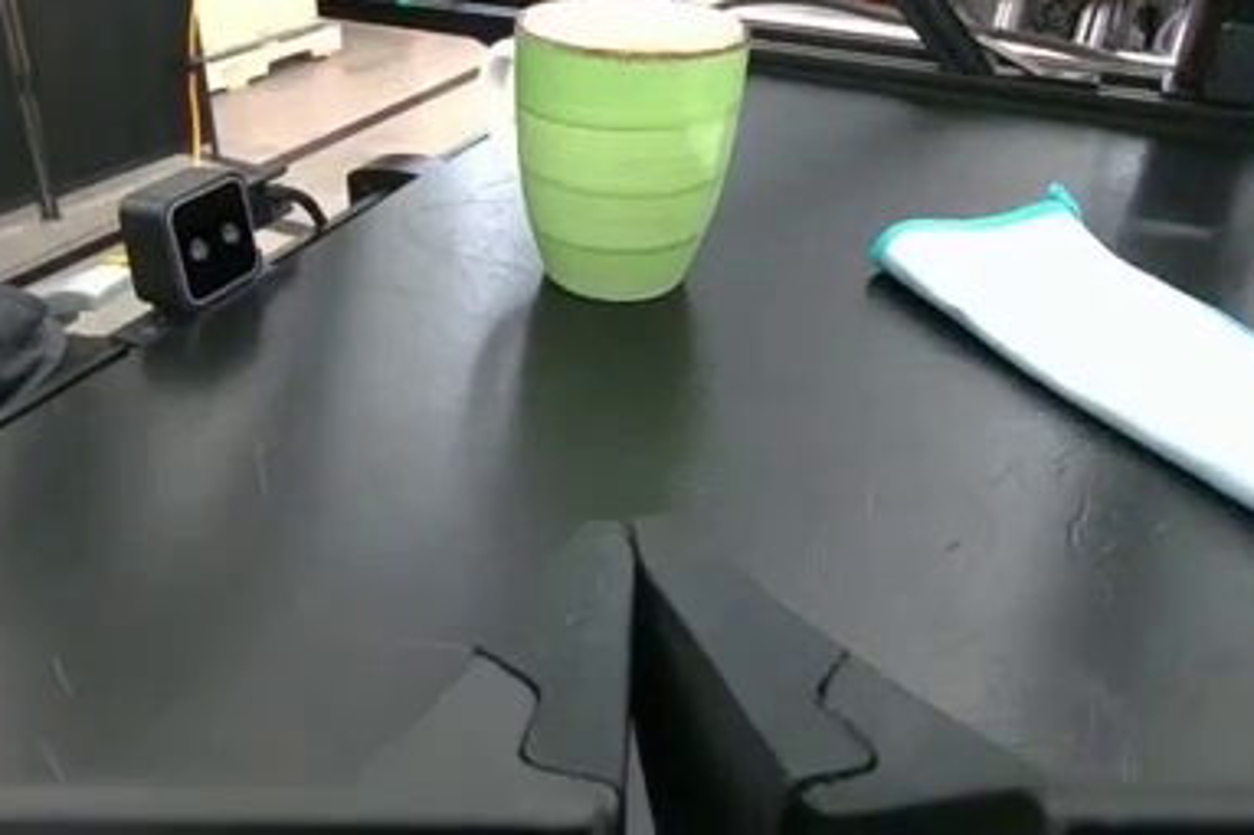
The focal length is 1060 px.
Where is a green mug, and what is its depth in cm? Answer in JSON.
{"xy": [620, 67], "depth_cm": 37.5}
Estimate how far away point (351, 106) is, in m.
3.278
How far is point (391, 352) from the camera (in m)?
0.407
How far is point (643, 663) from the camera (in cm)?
8.6
